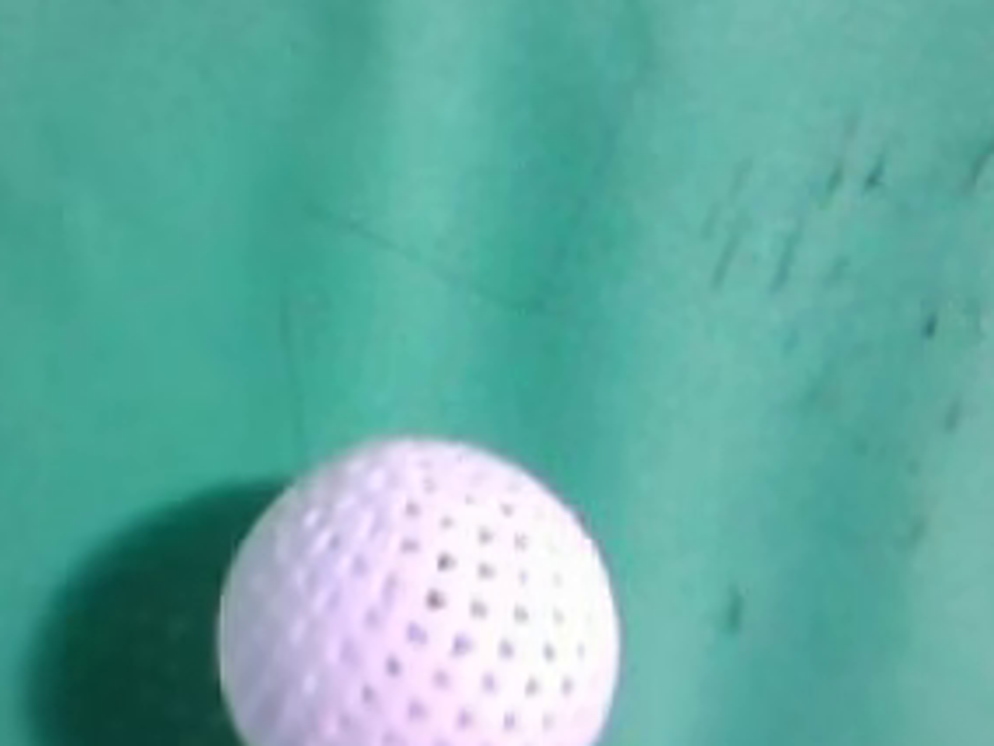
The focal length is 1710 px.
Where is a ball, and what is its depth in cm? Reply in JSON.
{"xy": [418, 607], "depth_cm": 15.3}
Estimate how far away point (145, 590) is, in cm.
19.7
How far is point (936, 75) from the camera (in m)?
0.197
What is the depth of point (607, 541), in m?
0.197
